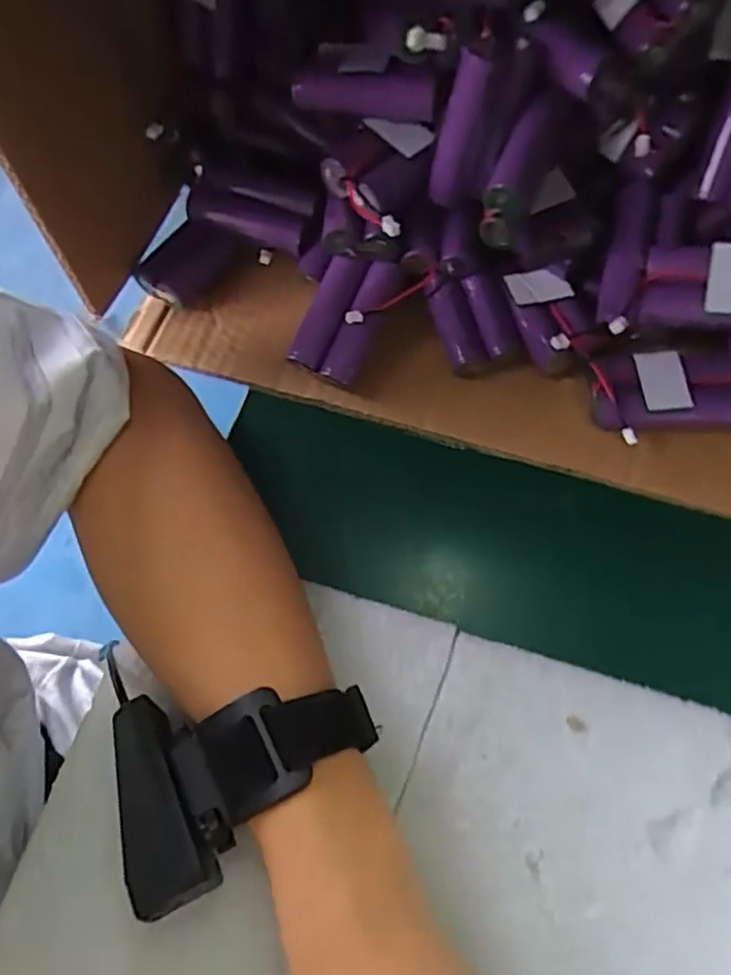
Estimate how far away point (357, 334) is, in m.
0.31
